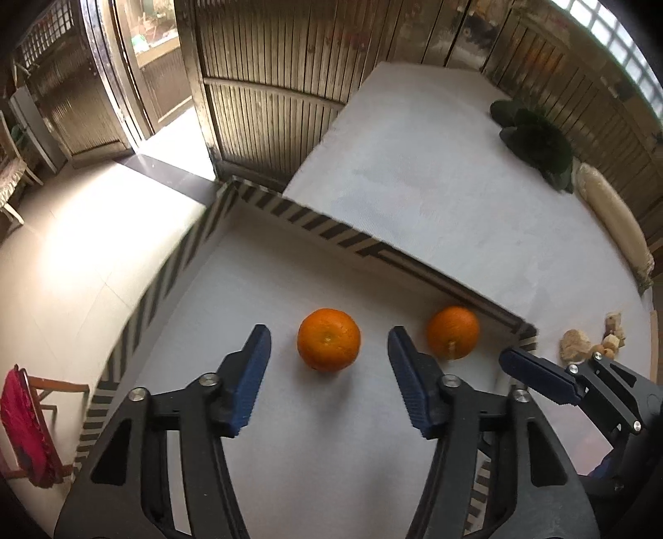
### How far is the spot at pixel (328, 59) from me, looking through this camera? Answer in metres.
0.47 m

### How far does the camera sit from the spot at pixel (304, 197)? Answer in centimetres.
20 cm

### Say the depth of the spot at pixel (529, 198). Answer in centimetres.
23 cm

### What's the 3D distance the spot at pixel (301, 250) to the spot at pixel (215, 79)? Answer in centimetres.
87 cm

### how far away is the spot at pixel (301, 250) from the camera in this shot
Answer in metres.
0.16 m

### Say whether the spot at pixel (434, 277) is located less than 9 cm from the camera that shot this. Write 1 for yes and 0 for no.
0

